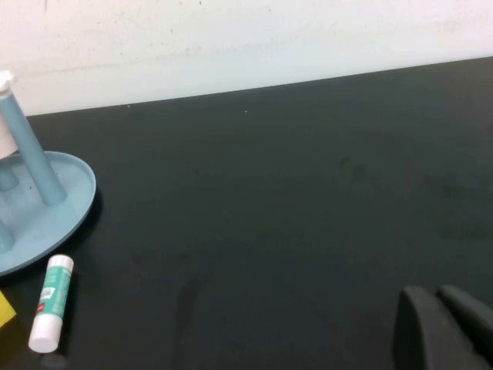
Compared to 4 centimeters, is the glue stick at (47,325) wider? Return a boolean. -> False
